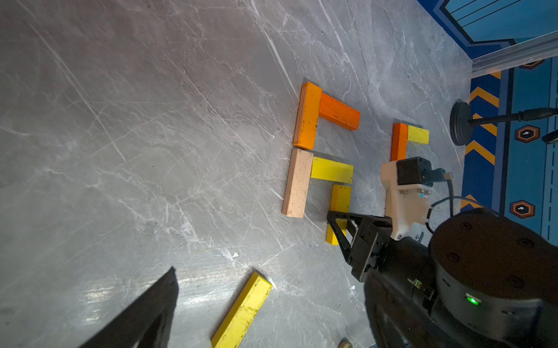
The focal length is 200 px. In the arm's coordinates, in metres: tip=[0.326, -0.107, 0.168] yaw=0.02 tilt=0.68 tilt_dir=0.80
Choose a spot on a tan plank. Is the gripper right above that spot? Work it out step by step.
Tan plank: at (297, 183)
Spot straight below the gripper: (208, 216)
Offset right in the picture: about 0.118 m
Offset up in the picture: about 0.032 m
Picture right, in the arm's axes = (cos(yaw), sin(yaw)) = (cos(0.02), sin(0.02)) = (1.000, 0.020)
Picture up, in the arm's axes = (-sin(yaw), cos(yaw)) = (-0.020, 1.000)
Move = offset right * picture right + offset up * picture up = 0.118 * (1.000, 0.020) + 0.032 * (-0.020, 1.000) = (0.117, 0.034) m
Goal = tip + move = (0.326, -0.107) + (0.117, 0.034) = (0.443, -0.073) m
Distance to move = sqrt(0.117^2 + 0.034^2) = 0.122 m
Lined up (within 0.02 m)? 0.122 >= 0.02, so no
